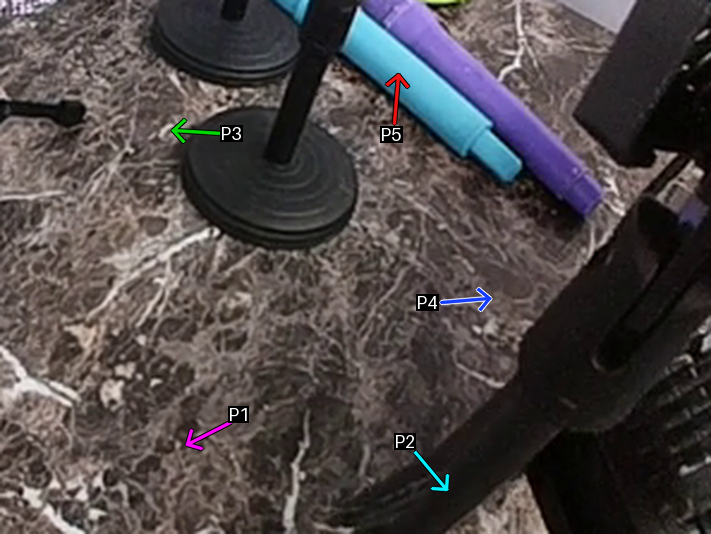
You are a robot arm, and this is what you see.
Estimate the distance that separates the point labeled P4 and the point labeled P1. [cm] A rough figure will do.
21 centimetres
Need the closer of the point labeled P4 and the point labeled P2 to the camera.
the point labeled P2
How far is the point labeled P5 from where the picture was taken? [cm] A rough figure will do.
58 centimetres
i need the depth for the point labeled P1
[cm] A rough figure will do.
38 centimetres
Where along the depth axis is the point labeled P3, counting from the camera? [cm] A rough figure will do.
50 centimetres
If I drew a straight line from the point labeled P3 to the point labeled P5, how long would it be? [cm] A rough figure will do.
17 centimetres
